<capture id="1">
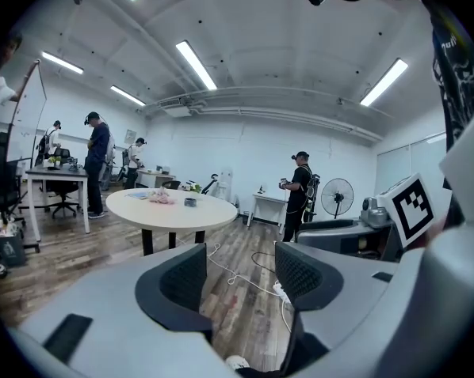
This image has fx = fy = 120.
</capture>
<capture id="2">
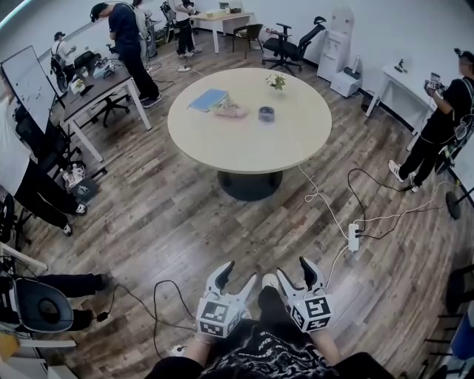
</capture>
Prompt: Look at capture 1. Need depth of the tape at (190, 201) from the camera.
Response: The depth of the tape at (190, 201) is 2.7 ft.

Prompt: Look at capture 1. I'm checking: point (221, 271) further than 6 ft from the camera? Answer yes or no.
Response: no

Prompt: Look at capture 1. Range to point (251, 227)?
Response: The depth of point (251, 227) is 9.0 ft.

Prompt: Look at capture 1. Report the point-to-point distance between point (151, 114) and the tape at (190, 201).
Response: The direct distance between point (151, 114) and the tape at (190, 201) works out to 19.6 ft.

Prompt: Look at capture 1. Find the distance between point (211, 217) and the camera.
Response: The range from the camera to point (211, 217) is 2.3 ft.

